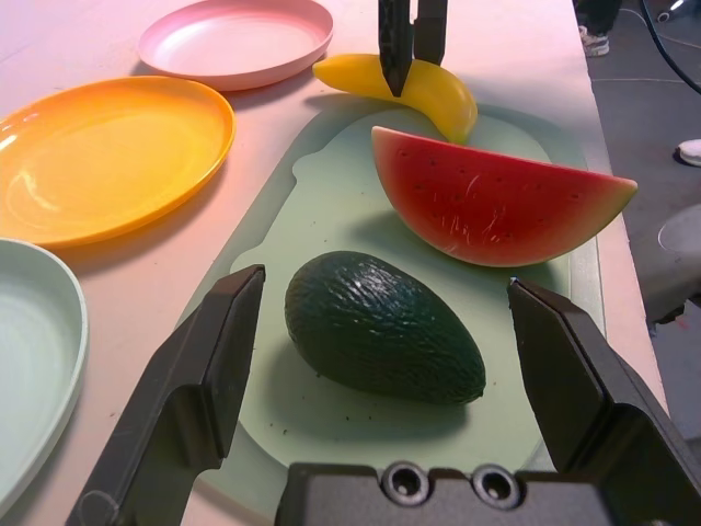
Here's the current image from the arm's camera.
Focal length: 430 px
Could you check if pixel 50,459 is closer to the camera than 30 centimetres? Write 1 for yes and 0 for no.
1
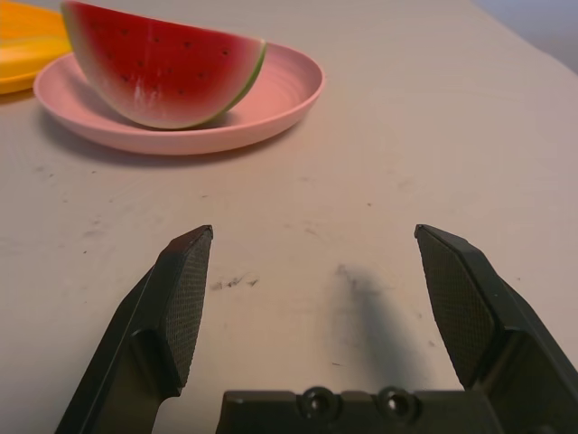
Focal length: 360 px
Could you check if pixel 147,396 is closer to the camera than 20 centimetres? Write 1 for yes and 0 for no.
1
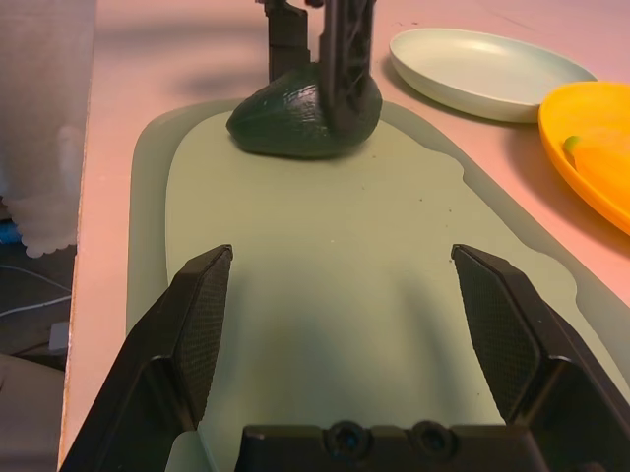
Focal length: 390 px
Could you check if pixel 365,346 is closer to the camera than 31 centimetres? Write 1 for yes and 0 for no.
1
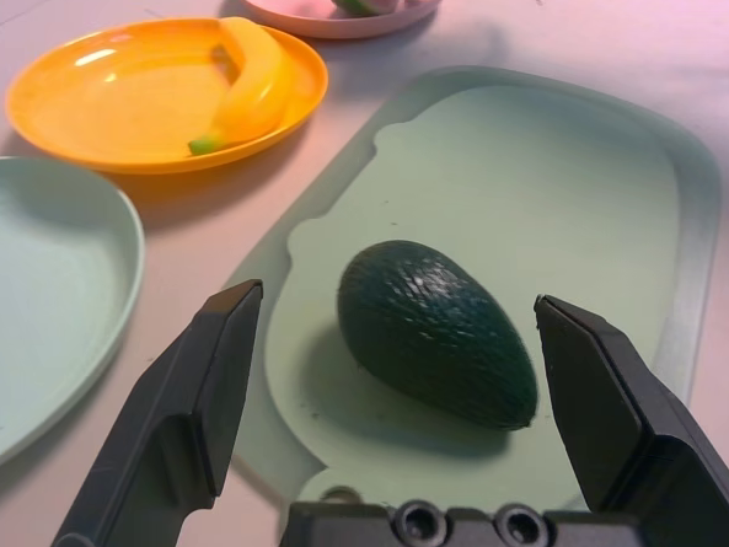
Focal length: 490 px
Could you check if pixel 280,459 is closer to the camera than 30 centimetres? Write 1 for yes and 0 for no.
1
